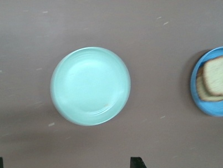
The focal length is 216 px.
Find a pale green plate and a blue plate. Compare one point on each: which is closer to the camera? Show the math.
Pale green plate: pixel (90, 86), depth ~ 56.2 cm
Blue plate: pixel (218, 109), depth ~ 62.3 cm
Compare the depths: 56.2 < 62.3
Closer to the camera: pale green plate
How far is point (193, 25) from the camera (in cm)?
59.9
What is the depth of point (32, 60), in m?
0.539
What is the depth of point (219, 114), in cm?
61.6
